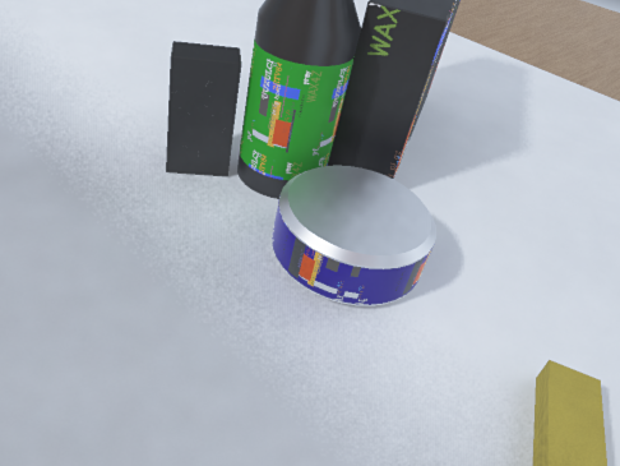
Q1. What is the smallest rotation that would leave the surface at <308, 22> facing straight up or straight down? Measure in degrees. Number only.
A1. 62

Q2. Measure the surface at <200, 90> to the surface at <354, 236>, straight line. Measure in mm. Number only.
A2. 125

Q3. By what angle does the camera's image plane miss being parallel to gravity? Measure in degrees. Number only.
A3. 39

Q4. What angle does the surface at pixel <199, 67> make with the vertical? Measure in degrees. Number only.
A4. 1

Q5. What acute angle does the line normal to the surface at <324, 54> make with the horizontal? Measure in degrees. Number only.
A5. 0

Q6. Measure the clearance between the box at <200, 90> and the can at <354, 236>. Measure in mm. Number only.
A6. 52

